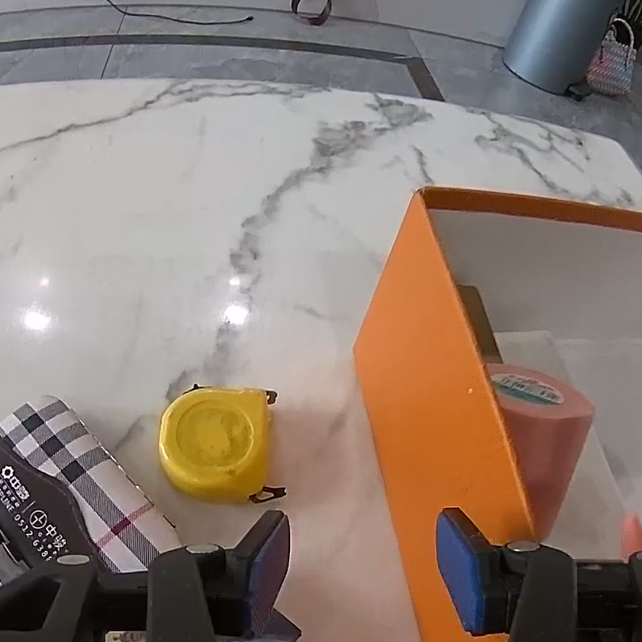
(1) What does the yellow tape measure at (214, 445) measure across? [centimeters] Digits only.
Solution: 5.1
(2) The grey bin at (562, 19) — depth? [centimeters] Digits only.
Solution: 131.8
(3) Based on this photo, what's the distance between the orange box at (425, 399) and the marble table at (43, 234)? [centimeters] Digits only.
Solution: 25.8
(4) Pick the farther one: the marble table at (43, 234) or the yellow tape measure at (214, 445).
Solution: marble table
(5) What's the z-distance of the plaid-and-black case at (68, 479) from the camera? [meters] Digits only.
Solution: 0.230
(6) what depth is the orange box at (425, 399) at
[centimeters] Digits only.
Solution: 23.5
